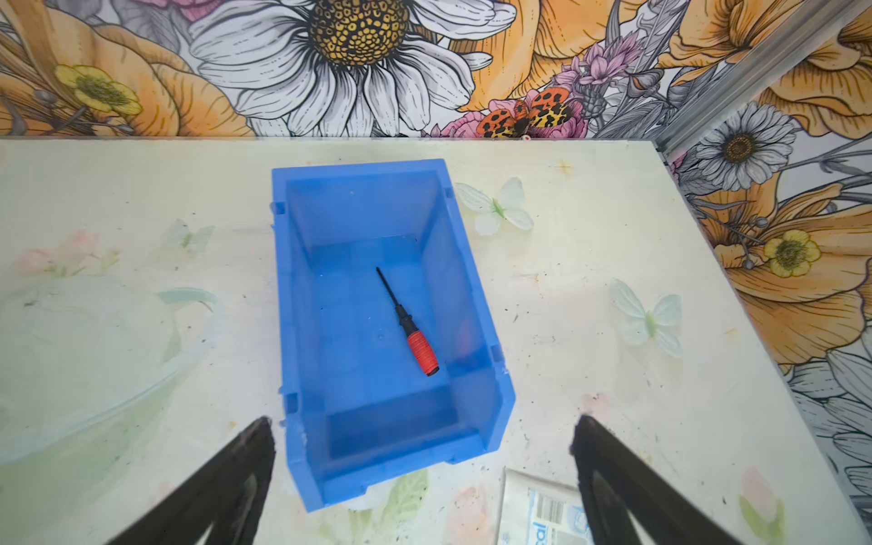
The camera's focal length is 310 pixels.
Query: Any idea how wide the bright blue open-topped plastic bin is?
Result: 6.1 in.
